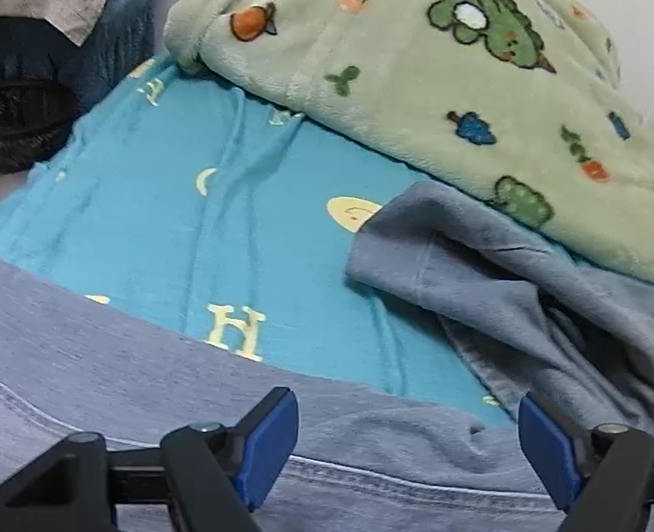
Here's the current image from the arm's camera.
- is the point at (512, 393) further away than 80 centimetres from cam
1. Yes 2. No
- 2
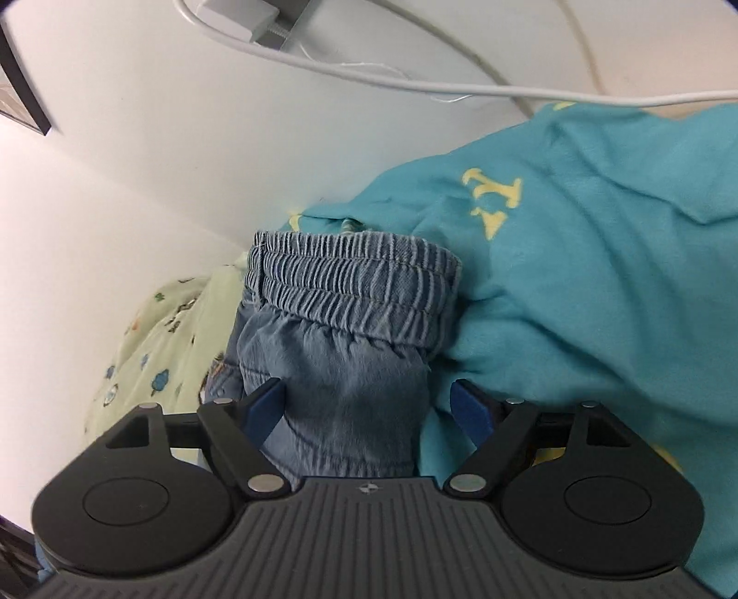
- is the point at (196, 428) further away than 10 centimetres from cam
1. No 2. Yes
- 1
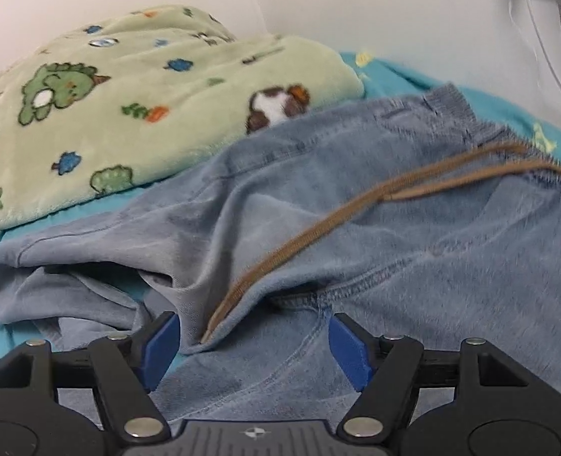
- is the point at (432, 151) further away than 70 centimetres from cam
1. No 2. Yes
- 1
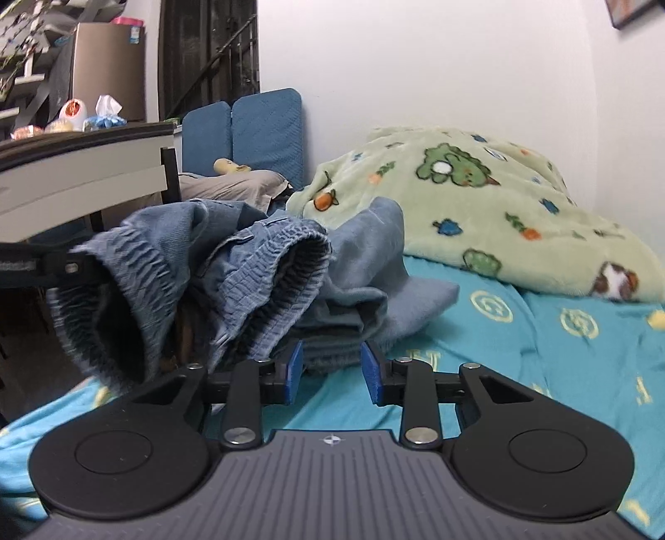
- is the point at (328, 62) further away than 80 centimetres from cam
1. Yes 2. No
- 1
